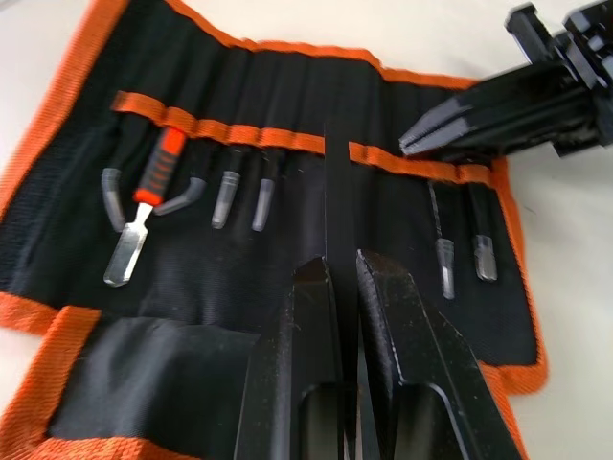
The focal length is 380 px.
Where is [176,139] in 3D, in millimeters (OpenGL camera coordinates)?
(-58, 41, -170)

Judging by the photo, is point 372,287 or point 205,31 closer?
point 372,287

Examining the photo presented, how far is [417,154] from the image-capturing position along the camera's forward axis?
0.594 ft

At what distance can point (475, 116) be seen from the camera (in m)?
0.164

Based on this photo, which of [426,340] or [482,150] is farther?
[482,150]

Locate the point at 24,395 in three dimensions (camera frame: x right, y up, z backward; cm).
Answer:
(-8.4, -5.0, -11.1)

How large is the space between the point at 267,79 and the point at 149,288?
0.124 meters

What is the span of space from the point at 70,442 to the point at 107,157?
10.5 cm

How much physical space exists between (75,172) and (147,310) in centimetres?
6.3

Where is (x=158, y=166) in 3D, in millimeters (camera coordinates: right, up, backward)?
(-63, 27, -161)

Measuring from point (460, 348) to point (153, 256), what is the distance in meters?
0.120

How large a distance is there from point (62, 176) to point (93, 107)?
0.128ft

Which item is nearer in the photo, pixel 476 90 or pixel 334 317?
pixel 334 317

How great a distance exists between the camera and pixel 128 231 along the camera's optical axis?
0.149 metres

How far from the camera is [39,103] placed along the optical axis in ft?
0.514

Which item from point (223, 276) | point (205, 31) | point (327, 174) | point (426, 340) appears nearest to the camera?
point (426, 340)

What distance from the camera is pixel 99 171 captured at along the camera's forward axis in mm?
153

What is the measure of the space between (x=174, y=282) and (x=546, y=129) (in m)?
0.169

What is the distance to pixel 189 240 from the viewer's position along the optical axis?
15.3cm

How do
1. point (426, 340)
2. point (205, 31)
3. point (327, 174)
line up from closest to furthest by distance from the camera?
1. point (426, 340)
2. point (327, 174)
3. point (205, 31)

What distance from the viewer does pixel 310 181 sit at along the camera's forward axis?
0.173 metres

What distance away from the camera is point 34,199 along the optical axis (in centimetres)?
13.9

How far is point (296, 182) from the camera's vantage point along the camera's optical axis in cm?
17.4
